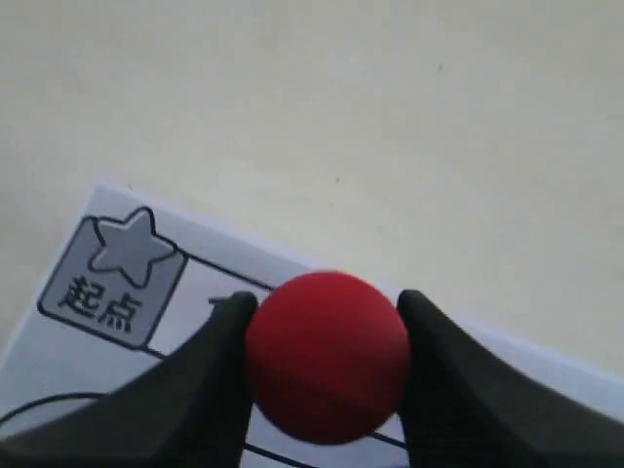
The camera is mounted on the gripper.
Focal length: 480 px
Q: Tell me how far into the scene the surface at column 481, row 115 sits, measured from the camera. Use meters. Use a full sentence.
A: Looking through the camera, the surface at column 481, row 115 is about 0.251 m away.
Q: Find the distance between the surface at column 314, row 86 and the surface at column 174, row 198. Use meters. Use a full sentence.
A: The Euclidean distance from the surface at column 314, row 86 to the surface at column 174, row 198 measures 0.093 m.
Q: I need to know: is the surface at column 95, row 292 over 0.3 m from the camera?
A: no
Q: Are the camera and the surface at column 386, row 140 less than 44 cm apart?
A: yes
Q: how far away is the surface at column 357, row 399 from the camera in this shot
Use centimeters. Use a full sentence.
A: The estimated depth of the surface at column 357, row 399 from the camera is 9.5 cm.
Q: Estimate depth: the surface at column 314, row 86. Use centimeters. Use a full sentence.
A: The camera sees the surface at column 314, row 86 at a depth of 25.3 cm.
